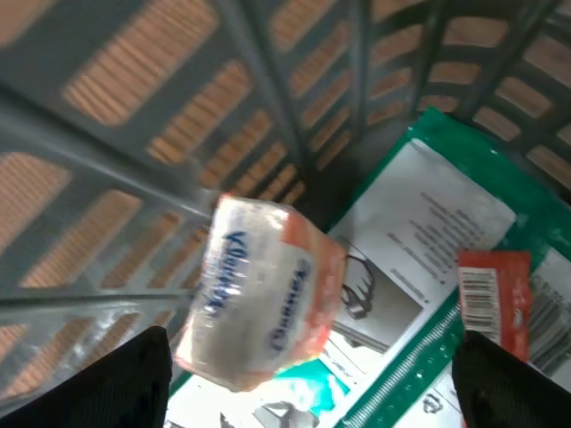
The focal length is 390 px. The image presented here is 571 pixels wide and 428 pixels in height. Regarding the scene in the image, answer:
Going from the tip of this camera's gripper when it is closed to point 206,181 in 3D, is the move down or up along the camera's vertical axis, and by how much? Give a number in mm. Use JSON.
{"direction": "up", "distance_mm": 43}

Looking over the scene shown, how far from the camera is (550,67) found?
122mm

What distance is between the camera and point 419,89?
6.29 inches

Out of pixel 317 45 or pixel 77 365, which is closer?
pixel 317 45

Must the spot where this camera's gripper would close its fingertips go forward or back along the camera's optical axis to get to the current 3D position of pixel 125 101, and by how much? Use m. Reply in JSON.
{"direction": "back", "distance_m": 0.030}

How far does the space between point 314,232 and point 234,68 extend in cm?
5.9

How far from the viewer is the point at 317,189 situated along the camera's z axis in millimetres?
179

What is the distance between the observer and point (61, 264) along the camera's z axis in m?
0.08

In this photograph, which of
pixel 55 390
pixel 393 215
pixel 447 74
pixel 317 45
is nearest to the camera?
pixel 55 390

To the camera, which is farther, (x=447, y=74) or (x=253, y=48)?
(x=447, y=74)

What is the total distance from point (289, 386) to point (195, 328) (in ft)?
0.27

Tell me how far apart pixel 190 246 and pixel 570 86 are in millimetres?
137

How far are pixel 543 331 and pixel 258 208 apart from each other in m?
0.14

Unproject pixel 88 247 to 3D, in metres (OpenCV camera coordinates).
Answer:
(-0.042, 0.007, 0.086)

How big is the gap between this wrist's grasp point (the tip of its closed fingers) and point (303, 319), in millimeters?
24

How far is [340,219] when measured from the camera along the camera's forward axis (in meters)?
0.18

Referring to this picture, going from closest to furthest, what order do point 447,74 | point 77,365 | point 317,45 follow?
point 317,45 → point 77,365 → point 447,74

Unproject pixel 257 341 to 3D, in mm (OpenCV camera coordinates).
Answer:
(-7, 35, 106)

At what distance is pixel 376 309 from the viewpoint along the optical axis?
0.552ft

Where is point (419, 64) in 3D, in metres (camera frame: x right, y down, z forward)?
(0.051, -0.057, 0.143)

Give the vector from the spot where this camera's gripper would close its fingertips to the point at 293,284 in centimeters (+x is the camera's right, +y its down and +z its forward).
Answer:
(-0.4, -1.4, 1.6)

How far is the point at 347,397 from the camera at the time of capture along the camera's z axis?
0.17 m

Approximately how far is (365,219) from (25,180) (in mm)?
138

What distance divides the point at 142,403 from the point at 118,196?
0.04m

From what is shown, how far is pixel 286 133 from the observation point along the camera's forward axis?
0.12 metres

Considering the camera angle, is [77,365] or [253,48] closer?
[253,48]

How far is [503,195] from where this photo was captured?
0.561 feet
